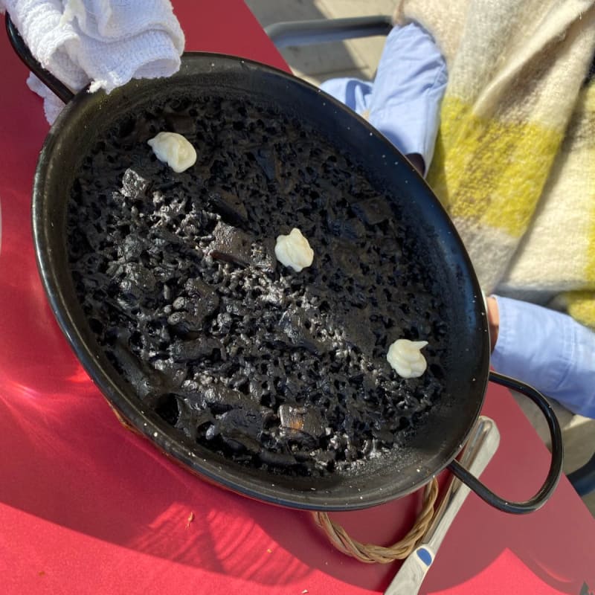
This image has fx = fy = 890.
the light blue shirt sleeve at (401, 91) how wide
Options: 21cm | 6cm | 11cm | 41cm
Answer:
11cm
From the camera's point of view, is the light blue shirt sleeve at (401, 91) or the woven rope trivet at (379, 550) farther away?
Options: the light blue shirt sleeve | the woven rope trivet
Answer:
the light blue shirt sleeve
